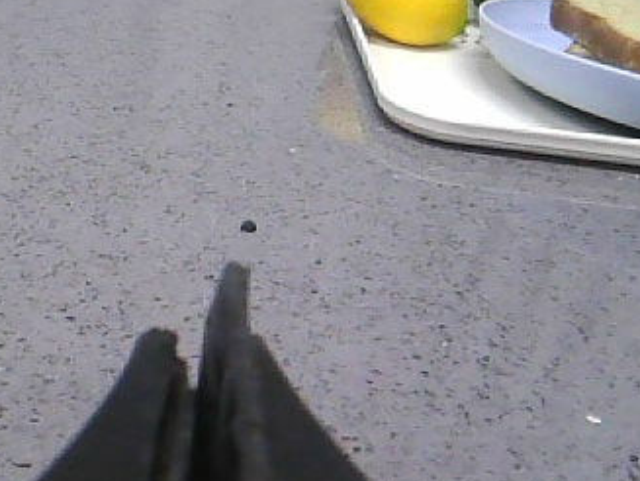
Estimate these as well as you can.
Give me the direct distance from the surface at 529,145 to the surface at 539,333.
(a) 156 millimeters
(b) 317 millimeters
(a)
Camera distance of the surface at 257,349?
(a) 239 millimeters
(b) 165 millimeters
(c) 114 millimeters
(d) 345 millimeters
(c)
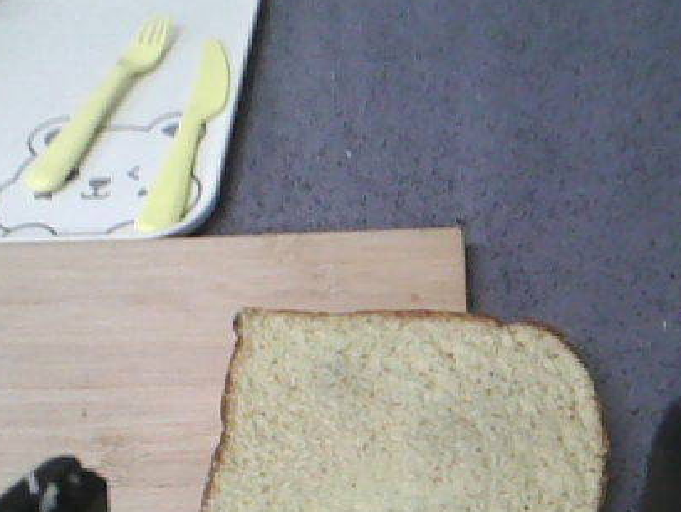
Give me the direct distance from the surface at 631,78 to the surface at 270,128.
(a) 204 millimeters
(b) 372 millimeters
(a)
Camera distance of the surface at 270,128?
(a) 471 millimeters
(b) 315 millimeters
(a)
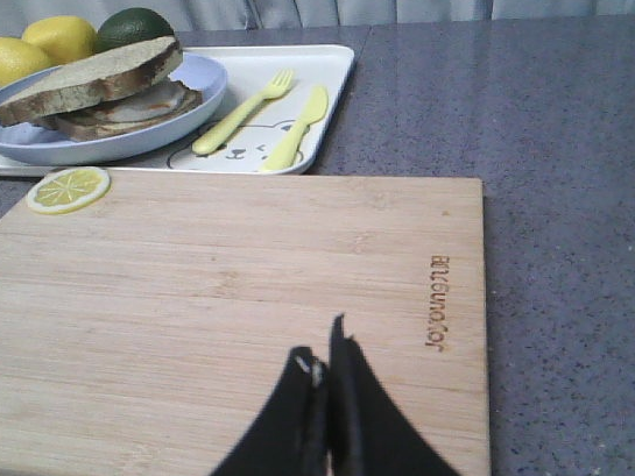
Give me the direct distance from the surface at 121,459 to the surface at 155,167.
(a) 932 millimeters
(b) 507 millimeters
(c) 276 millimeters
(c)
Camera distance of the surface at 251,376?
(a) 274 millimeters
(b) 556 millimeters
(a)
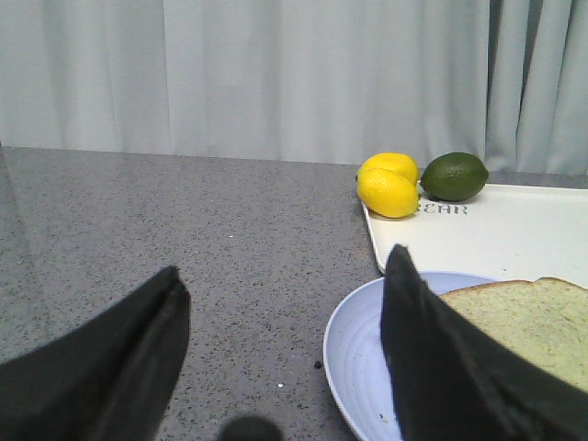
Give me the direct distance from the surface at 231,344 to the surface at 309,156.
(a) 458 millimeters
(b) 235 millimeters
(a)
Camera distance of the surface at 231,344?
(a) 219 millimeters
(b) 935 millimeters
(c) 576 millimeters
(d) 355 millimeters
(d)
